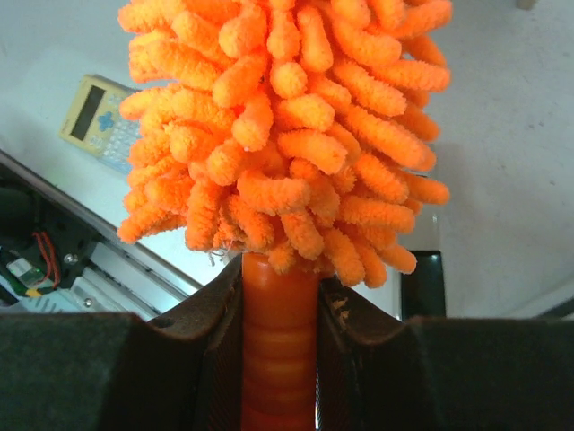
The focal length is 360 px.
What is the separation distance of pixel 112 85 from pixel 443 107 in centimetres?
33.1

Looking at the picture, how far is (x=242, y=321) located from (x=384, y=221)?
0.166ft

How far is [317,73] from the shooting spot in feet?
0.289

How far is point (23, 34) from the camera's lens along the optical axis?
0.447 meters

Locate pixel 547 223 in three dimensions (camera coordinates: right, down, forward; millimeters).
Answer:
(188, 3, 253)

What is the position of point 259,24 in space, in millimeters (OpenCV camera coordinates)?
(-6, -45, 82)

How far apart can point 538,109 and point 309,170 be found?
26.1 centimetres

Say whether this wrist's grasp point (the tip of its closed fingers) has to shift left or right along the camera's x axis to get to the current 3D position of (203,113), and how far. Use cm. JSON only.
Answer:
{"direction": "left", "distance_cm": 1.8}

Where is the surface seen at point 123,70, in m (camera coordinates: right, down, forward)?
(-0.181, -0.165, 0.391)

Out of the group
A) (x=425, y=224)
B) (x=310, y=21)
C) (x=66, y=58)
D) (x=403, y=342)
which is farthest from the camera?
(x=66, y=58)

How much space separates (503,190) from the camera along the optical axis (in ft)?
0.866

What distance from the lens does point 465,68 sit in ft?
0.924

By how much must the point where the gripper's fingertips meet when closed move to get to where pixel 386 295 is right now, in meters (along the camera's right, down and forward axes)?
(0.081, 0.043, 0.133)

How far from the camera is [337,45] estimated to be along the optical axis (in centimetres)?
9.1

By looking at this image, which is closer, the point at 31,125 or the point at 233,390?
the point at 233,390

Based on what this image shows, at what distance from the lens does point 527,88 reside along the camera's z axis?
0.875 feet

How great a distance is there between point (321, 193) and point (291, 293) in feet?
0.106

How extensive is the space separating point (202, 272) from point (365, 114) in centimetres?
27.3

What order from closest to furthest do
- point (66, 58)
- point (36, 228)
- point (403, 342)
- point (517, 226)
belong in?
point (403, 342) < point (517, 226) < point (36, 228) < point (66, 58)

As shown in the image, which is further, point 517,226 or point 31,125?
point 31,125

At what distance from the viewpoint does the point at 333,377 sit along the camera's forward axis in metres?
0.075

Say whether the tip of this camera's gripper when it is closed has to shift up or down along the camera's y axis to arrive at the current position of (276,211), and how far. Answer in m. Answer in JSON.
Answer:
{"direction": "up", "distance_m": 0.019}

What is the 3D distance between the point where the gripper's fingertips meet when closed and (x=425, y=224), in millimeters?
128

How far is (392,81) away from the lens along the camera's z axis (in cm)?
9.4

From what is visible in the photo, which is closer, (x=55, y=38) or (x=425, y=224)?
(x=425, y=224)

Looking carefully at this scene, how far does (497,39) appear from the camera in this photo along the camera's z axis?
0.909ft

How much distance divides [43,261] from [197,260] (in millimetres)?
183
